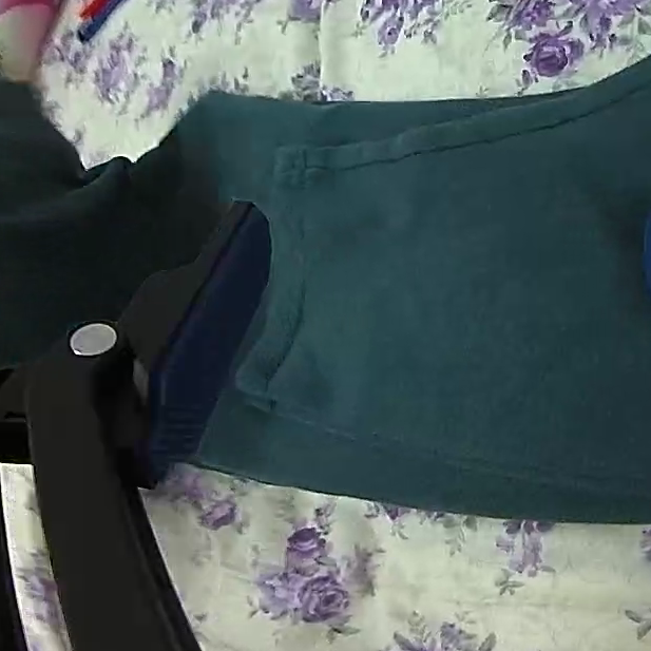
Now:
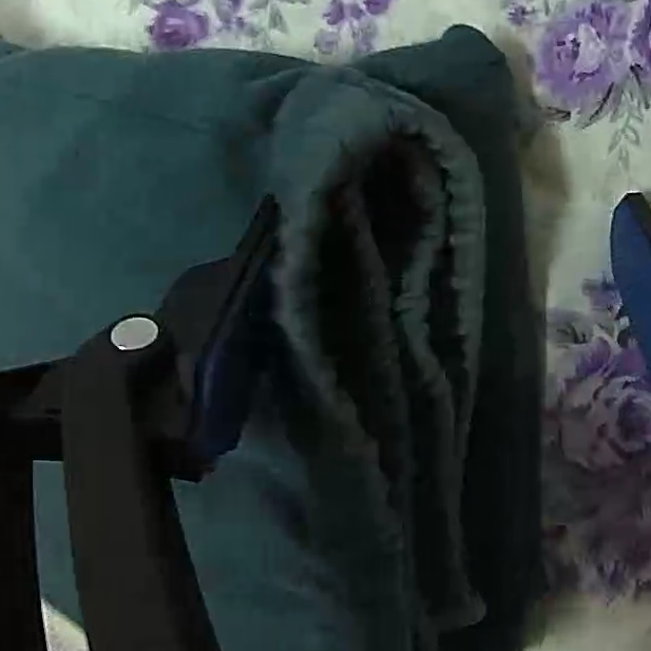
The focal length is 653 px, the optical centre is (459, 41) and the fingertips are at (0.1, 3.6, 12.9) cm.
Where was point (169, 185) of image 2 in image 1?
[602, 170]
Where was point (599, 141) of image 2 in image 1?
out of view
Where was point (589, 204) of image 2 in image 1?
out of view
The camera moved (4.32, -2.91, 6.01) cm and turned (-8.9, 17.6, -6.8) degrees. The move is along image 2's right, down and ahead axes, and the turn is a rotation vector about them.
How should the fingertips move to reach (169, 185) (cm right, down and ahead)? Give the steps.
Match in image 1: (602, 170)
Lens distortion: too large to triangulate
Depth: about 12.1 cm
Right of the camera: about -5.9 cm
Down from the camera: about 2.9 cm
Offset = (right, down, depth) - fingertips = (-5.9, 2.9, 12.1) - (0.1, 3.6, 12.9) = (-6.0, -0.7, -0.8) cm
Would the fingertips close on that exact spot? no
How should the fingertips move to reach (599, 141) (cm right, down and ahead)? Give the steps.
Match in image 1: out of view, so can't triangulate
Depth: about 12.6 cm
Right of the camera = (x - centre x) * depth / focal length = (599 - 459) * 12.6 / 653 = 2.7 cm
Down from the camera = (y - centre y) * depth / focal length = (141 - 41) * 12.6 / 653 = 1.9 cm
Offset = (right, down, depth) - fingertips = (2.7, 1.9, 12.6) - (0.1, 3.6, 12.9) = (2.6, -1.7, -0.3) cm
Would the fingertips close on that exact spot? maybe
